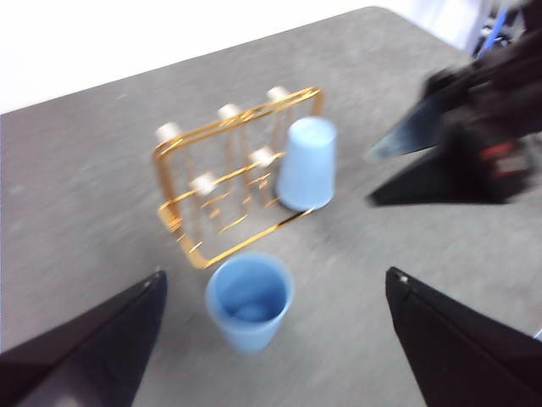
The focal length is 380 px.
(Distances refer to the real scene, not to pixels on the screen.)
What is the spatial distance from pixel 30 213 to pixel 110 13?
376 millimetres

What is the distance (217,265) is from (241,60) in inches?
20.46

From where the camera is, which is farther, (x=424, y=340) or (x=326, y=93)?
(x=326, y=93)

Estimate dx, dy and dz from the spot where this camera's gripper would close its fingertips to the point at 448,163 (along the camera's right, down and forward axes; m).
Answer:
(0.115, -0.054, 0.127)

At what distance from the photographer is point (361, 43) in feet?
3.045

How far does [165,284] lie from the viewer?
0.428ft

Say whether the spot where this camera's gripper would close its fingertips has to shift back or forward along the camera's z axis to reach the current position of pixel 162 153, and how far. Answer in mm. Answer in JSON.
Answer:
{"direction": "forward", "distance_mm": 308}

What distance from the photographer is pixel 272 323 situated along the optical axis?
358 mm

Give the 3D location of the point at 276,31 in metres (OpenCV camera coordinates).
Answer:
(-0.002, -0.412, 0.924)

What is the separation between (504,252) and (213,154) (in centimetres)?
48.1

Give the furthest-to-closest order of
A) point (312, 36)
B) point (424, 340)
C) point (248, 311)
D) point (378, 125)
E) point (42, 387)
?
point (312, 36)
point (378, 125)
point (248, 311)
point (424, 340)
point (42, 387)

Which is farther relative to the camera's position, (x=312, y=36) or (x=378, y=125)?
(x=312, y=36)

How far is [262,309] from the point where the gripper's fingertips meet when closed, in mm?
356

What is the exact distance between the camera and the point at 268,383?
1.435 ft

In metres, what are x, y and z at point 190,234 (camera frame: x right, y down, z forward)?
(-0.127, 0.044, 0.559)

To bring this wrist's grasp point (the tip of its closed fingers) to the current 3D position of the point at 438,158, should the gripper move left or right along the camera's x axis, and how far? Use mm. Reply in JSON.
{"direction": "right", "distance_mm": 109}

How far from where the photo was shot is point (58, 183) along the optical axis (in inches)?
23.97

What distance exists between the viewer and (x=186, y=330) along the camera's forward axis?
0.471 m

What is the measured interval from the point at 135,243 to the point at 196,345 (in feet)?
0.577

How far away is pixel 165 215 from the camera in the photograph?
0.575m

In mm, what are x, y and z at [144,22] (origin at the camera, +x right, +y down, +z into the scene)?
(-250, -342, 728)

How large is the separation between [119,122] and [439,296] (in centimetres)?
70.8

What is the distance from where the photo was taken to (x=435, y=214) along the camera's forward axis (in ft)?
1.991

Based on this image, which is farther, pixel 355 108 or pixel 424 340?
pixel 355 108

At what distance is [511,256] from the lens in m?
0.563

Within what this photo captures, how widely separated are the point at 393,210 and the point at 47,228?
0.517 m

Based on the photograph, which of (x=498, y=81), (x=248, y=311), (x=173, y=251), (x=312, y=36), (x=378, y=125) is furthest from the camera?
(x=312, y=36)
